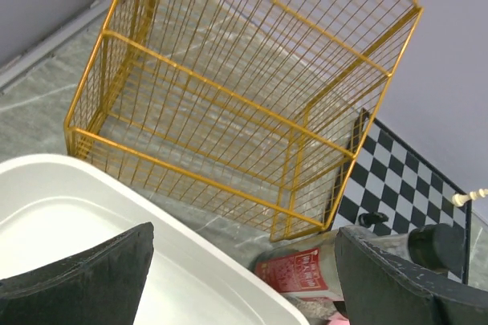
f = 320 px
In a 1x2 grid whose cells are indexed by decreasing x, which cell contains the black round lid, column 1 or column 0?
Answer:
Column 0.
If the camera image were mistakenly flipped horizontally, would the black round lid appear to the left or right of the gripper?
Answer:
Left.
